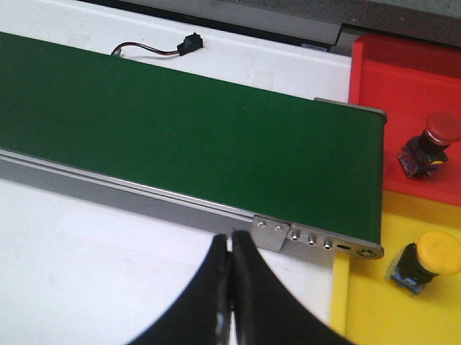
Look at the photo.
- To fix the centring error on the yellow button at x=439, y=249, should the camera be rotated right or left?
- right
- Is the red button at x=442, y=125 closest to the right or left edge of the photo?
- right
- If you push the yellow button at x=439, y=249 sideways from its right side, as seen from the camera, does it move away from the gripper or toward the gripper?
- toward the gripper
